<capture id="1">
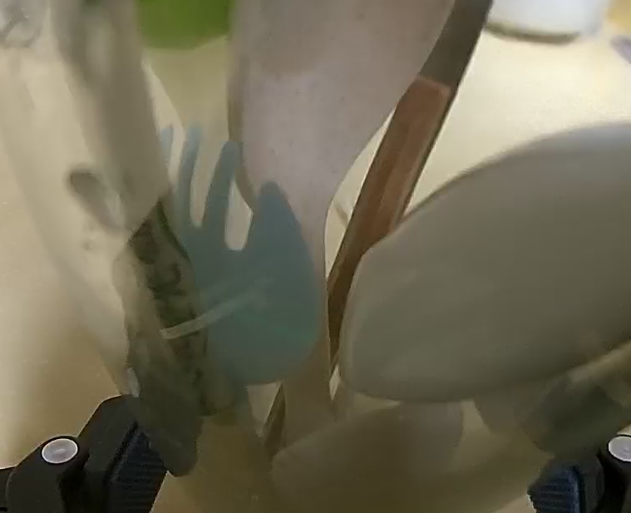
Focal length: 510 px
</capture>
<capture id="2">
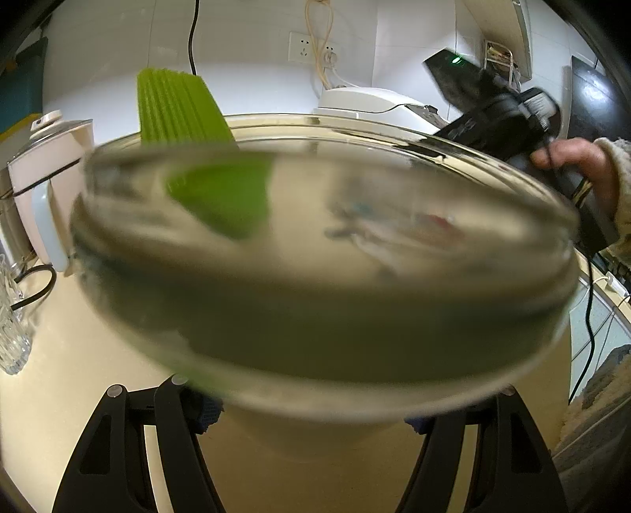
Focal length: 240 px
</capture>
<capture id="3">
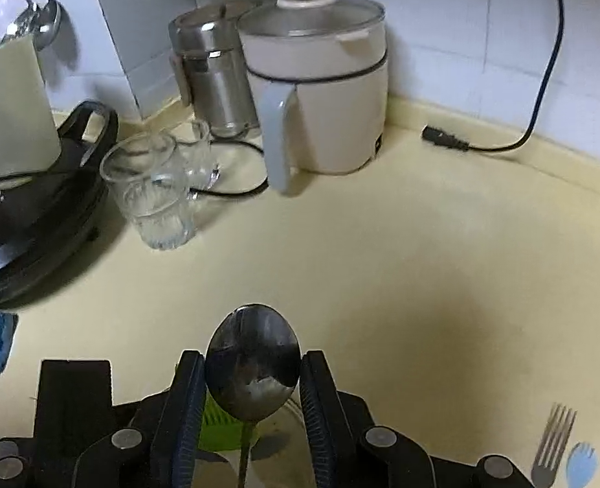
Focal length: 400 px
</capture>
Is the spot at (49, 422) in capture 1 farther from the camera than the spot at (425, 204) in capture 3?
no
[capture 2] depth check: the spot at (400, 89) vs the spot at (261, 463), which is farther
spot at (400, 89)
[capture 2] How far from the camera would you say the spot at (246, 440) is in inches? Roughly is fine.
5
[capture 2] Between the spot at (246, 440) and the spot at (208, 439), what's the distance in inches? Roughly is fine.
1
